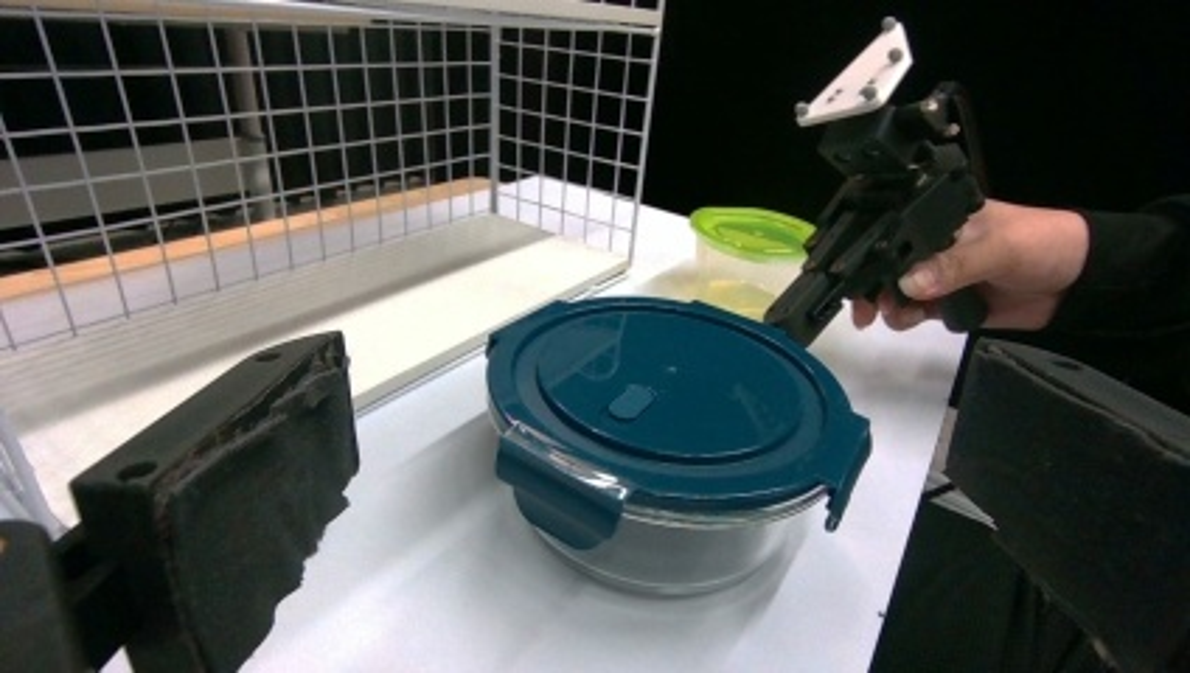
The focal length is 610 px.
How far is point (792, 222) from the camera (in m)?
0.470
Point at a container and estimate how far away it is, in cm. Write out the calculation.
Pixel: (683, 430)
Edges: (500, 445), (868, 445)
Apparent size = 868 − 500 = 368 px
Actual size ≈ 13.9 cm
Distance = focal length × actual size ÷ apparent size = 610 × 13.9 ÷ 368 = 23.0 cm
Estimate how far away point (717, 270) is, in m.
0.441
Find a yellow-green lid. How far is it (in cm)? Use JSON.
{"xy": [759, 234], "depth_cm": 45.8}
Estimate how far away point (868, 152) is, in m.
0.311
